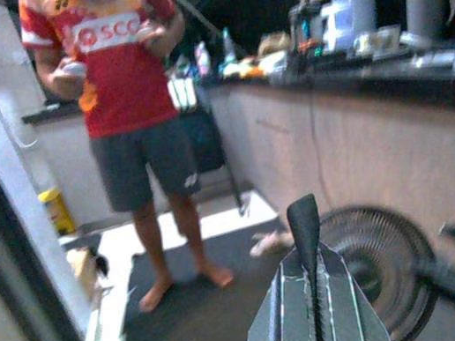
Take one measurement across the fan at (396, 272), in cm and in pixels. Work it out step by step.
True span ≈ 29.0 cm
Endpoints: (351, 207), (428, 318)
Apparent span = √((428 − 351)² + (318 − 207)²) = 135 px
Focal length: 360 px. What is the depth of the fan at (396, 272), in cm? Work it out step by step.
Depth = focal length × true span / apparent span = 360 × 29.0 / 135 = 77.3 cm
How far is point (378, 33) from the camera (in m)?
1.436
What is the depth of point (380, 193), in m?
0.972
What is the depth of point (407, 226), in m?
0.721
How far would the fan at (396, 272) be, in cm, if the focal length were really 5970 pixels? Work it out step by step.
Depth = focal length × true span / apparent span = 5970 × 29.0 / 135 = 1282.4 cm
